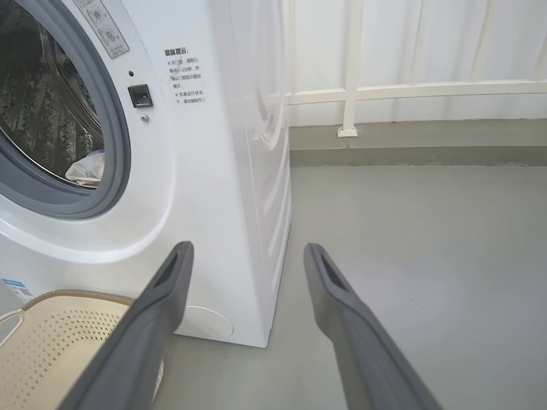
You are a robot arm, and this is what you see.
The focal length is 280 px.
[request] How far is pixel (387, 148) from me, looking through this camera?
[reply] Somewhere near 1039mm.
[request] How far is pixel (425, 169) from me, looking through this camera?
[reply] Somewhere near 1018mm.
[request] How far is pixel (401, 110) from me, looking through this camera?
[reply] Somewhere near 1093mm.
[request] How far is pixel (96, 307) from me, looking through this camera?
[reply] Somewhere near 466mm.
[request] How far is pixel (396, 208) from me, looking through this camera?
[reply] Somewhere near 832mm.
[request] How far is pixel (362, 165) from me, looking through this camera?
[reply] Somewhere near 1076mm.
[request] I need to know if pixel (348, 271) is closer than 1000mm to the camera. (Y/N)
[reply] Y.
